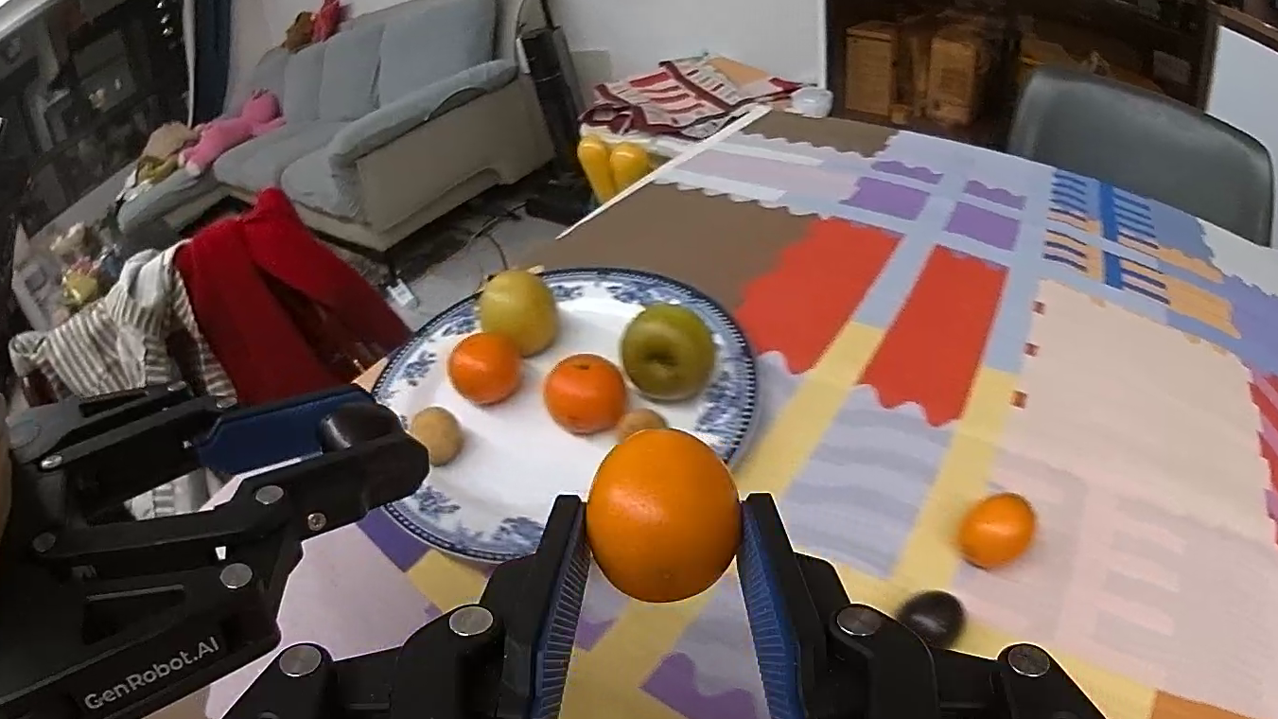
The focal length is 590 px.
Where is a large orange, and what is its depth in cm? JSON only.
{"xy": [663, 514], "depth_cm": 10.0}
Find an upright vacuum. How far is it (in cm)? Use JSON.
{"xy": [546, 34], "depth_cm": 166.1}
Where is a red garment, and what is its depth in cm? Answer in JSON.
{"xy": [274, 290], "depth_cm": 45.7}
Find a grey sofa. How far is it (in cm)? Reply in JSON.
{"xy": [390, 119], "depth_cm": 151.9}
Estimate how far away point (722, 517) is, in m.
0.104
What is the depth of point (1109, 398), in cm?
26.6
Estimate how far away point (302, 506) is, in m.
0.119
